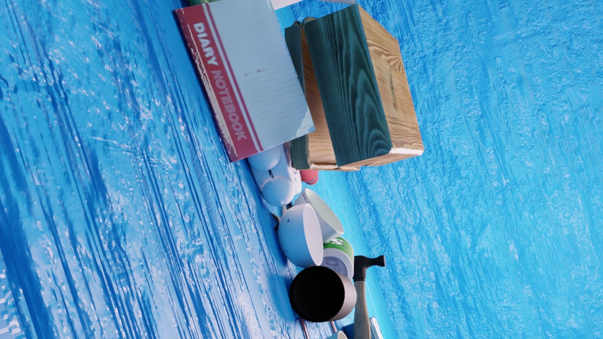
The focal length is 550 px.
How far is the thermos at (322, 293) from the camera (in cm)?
93.0
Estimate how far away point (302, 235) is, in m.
0.88
